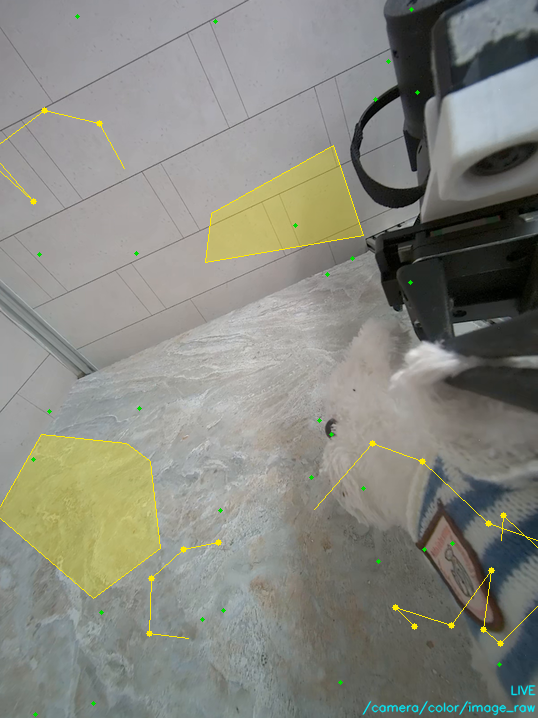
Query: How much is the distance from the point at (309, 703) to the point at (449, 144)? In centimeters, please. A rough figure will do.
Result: 30 centimeters
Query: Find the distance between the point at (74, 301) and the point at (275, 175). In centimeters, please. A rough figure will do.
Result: 50 centimeters
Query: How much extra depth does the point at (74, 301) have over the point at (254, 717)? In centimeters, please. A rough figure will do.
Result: 52 centimeters
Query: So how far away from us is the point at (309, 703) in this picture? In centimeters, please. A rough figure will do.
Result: 19 centimeters
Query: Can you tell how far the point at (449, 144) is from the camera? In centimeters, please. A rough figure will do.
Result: 9 centimeters
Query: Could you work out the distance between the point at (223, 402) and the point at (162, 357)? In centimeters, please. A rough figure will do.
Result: 26 centimeters
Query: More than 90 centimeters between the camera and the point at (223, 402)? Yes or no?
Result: no
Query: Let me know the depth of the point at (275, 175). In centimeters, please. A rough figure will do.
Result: 62 centimeters
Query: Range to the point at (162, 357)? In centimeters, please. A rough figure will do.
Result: 65 centimeters
